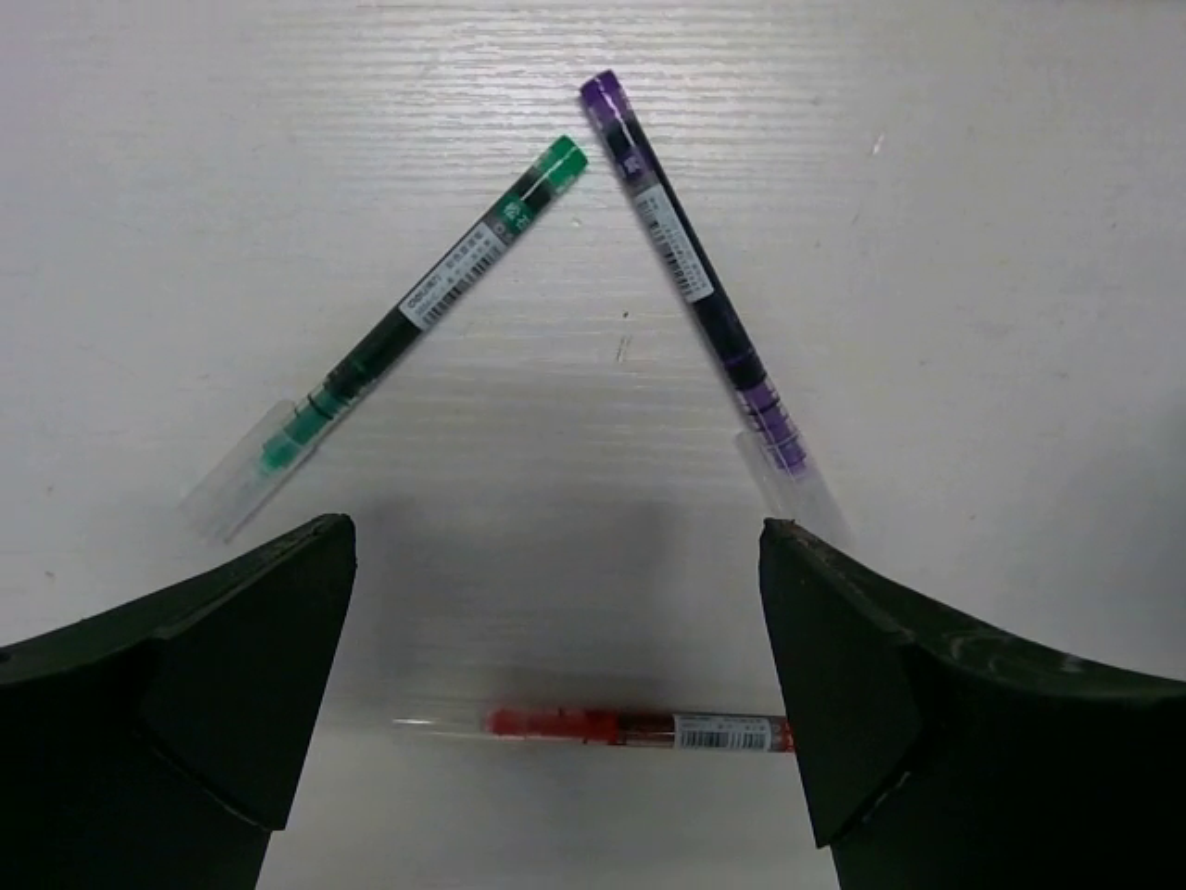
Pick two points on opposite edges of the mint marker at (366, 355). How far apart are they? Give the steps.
Actual size ≈ 14.3 cm
Endpoints: (198, 528), (573, 143)
Size in the image = √((573 - 198)² + (528 - 143)²) = 537 px
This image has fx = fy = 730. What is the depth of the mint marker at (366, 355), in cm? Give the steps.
Distance from the camera = focal length · actual size / size in the image = 730 · 14.3 / 537 = 19.4 cm
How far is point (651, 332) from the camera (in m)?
0.193
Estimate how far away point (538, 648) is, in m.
0.215
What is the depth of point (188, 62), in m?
0.171
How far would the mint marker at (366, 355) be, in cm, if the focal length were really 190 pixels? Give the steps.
Distance from the camera = focal length · actual size / size in the image = 190 · 14.3 / 537 = 5.1 cm
